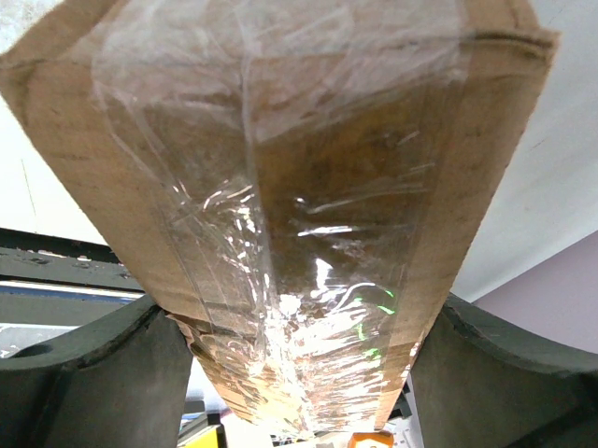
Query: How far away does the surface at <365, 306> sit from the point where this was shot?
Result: I'd estimate 8.8cm.
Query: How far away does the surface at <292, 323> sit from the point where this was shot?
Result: I'd estimate 9.2cm.
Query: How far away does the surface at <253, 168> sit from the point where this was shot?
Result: I'd estimate 5.9cm.
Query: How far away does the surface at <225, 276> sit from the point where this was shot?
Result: I'd estimate 8.0cm.
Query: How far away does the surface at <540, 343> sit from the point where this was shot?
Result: I'd estimate 7.7cm.
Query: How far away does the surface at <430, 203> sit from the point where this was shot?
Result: I'd estimate 6.5cm.
